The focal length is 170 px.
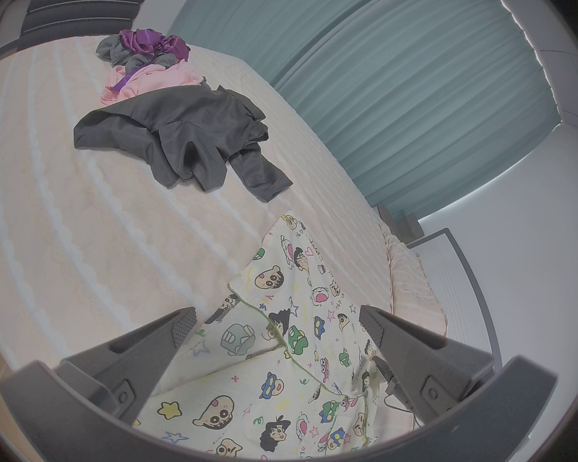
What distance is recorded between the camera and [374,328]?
7.9cm

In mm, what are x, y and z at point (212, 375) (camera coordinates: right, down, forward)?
(-84, 166, 152)

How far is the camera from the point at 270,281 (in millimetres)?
276

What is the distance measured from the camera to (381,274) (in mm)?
746

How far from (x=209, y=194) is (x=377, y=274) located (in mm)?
718

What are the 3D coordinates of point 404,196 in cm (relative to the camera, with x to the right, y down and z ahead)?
(107.8, -31.4, 143.6)

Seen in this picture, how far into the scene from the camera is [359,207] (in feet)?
3.16

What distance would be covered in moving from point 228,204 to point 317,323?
293mm

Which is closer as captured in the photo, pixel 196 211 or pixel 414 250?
pixel 196 211

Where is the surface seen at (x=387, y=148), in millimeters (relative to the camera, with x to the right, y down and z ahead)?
(812, -661, 1236)

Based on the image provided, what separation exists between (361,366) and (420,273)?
2.943ft

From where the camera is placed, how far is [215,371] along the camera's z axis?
0.16 metres

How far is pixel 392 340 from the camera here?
0.213 feet

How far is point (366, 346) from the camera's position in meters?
0.41

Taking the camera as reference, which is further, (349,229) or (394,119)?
(394,119)

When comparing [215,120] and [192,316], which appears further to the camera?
[215,120]

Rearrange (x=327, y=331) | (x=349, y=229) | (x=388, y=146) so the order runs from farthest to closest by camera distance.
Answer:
(x=388, y=146)
(x=349, y=229)
(x=327, y=331)

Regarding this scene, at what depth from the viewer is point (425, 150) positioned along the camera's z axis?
1.12 m

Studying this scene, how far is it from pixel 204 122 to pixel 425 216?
188.6 cm

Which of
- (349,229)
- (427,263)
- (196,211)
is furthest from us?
(427,263)

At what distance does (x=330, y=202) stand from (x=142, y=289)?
0.62 m

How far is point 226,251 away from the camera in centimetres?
26.1

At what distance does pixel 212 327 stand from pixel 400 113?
5.360ft
